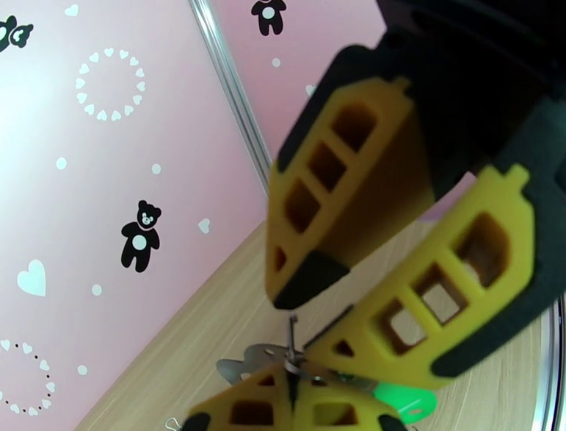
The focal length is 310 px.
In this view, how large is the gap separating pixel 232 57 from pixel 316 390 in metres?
0.82

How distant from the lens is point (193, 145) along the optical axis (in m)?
0.71

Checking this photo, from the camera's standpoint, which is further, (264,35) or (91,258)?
(264,35)

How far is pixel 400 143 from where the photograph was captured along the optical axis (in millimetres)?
62

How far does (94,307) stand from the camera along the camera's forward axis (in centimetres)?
50.2

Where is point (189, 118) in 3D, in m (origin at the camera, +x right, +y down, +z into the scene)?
(-0.227, -0.236, 0.698)

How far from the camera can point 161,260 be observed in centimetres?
63.4

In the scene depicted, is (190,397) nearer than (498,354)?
No

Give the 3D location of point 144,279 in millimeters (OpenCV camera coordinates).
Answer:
(-298, 133, 599)

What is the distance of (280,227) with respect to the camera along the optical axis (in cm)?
7.9

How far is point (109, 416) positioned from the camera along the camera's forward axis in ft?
1.35

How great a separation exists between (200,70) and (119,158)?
32.0 centimetres

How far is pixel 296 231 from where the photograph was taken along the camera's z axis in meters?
0.08

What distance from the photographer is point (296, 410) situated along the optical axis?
6.3 cm

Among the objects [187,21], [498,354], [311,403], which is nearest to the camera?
[311,403]

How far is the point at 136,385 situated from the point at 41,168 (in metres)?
0.45

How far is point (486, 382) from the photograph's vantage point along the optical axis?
265 mm

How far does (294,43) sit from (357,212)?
2.232ft

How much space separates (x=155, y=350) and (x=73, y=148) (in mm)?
439

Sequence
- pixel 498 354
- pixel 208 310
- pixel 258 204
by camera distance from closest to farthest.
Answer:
pixel 498 354 → pixel 208 310 → pixel 258 204

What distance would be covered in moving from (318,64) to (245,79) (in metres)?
0.21

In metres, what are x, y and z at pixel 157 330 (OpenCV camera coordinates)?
(-0.283, 0.254, 0.611)

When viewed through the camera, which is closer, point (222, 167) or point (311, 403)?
point (311, 403)
